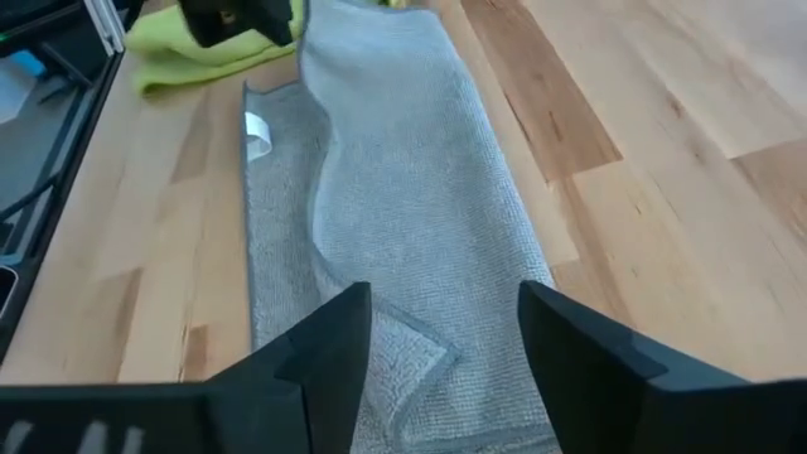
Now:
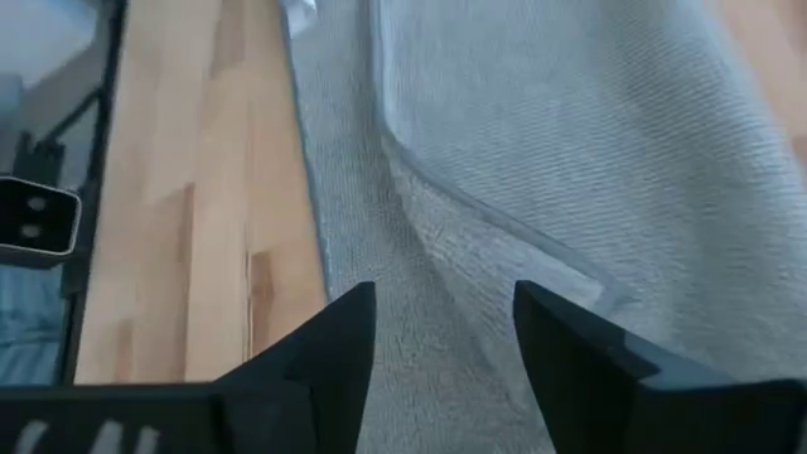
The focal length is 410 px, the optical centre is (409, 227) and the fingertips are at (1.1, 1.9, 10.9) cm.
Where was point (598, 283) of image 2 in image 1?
[442, 347]
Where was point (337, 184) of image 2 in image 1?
[272, 276]
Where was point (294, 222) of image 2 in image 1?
[231, 304]
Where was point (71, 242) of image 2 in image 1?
[0, 313]
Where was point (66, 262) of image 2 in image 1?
out of view
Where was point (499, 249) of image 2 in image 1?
[383, 326]
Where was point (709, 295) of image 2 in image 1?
[508, 356]
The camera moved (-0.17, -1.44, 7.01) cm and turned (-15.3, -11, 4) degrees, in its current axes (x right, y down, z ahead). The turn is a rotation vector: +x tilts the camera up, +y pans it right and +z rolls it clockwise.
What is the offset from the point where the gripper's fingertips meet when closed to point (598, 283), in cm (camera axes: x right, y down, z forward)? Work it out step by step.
Match in image 1: (442, 347)
Lens distortion: small
With the camera's turn undone = (442, 347) rotated by (15.3, 11, -4) degrees = (525, 231)
Parallax in x = 525 - 598 = -73 px
Pixels from centre = 525 - 409 = 116 px
Depth = (focal length · move right - pixels from centre · move ahead) / parallax = (410 · (-0.17) - 116 · 7.01) / (-73) = (-69.7 - 813.16) / (-73) = -882.86 / (-73) = 12.1 cm
Right of the camera = (x - centre x) · depth / focal length = (598 - 409) · 12.1 / 410 = 5.6 cm
Down from the camera = (y - centre y) · depth / focal length = (283 - 227) · 12.1 / 410 = 1.7 cm
Offset = (right, down, depth) - fingertips = (5.6, 1.7, 12.1) - (1.1, 1.9, 10.9) = (4.5, -0.2, 1.2) cm
If I closed now, would that point be between the fingertips? maybe
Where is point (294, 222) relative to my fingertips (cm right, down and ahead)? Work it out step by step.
Match in image 1: (231, 304)
Lens distortion: small
With the camera's turn undone = (231, 304) rotated by (15.3, 11, -4) degrees = (322, 201)
Parallax in x = 322 - 294 = 28 px
Pixels from centre = 322 - 409 = -87 px
Depth = (focal length · move right - pixels from centre · move ahead) / parallax = (410 · (-0.17) - (-87) · 7.01) / 28 = (-69.7 - (-609.87)) / 28 = 540.17 / 28 = 19.3 cm
Right of the camera = (x - centre x) · depth / focal length = (294 - 409) · 19.3 / 410 = -5.4 cm
Down from the camera = (y - centre y) · depth / focal length = (222 - 227) · 19.3 / 410 = -0.2 cm
Offset = (right, down, depth) - fingertips = (-5.4, -0.2, 19.3) - (1.1, 1.9, 10.9) = (-6.5, -2.1, 8.4) cm
If I closed now, would that point be between the fingertips? no
